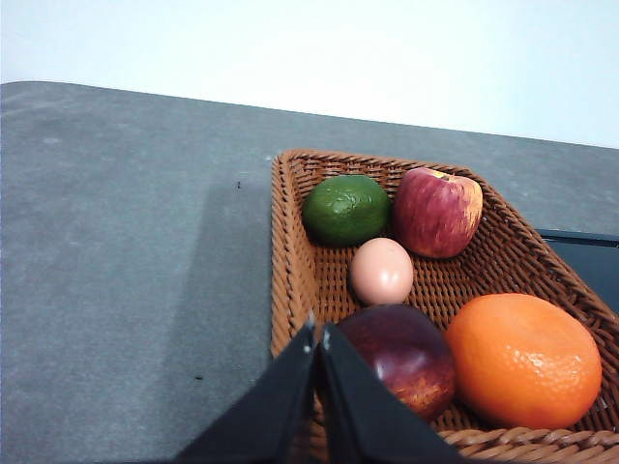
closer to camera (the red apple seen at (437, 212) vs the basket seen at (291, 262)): basket
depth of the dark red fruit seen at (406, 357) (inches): 8
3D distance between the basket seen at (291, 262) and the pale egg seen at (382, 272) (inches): 3
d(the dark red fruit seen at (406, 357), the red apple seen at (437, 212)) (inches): 7
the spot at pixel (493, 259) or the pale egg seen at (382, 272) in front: pale egg seen at (382, 272)
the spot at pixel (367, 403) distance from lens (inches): 3
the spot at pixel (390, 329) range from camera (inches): 8
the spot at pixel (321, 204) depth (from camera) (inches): 13
